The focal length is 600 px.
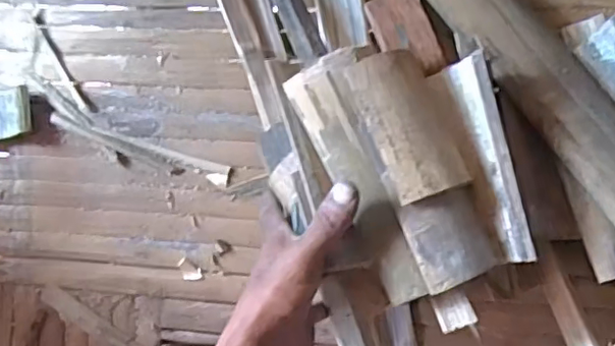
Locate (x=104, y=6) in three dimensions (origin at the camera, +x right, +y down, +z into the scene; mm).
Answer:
(-193, -158, 571)

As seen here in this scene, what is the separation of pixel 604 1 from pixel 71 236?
515 mm

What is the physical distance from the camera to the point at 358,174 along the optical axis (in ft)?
1.387

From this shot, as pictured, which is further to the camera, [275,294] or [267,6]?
[267,6]

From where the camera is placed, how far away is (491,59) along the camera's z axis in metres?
0.468

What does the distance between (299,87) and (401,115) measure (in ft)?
0.249

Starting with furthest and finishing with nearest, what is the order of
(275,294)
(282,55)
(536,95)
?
(282,55) > (536,95) > (275,294)

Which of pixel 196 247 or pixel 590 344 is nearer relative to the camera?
pixel 590 344

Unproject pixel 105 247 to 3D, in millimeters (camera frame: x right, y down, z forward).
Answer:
(-186, 69, 553)

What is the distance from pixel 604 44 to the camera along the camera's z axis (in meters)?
0.466

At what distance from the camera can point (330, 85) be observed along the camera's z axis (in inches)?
16.98

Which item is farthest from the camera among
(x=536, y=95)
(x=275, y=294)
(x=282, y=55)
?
(x=282, y=55)

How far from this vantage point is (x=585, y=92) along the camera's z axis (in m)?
0.462

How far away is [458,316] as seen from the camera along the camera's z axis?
0.412 meters

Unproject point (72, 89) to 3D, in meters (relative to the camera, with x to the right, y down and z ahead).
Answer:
(-0.221, -0.079, 0.566)

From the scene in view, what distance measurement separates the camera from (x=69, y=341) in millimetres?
561

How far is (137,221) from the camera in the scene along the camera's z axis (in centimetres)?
55.0

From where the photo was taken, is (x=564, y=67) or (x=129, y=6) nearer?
(x=564, y=67)

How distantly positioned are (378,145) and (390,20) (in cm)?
13.3

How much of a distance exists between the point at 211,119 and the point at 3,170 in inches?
8.16

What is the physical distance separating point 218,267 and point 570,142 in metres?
0.309

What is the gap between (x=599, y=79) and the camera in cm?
47.6

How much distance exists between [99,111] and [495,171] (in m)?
0.358
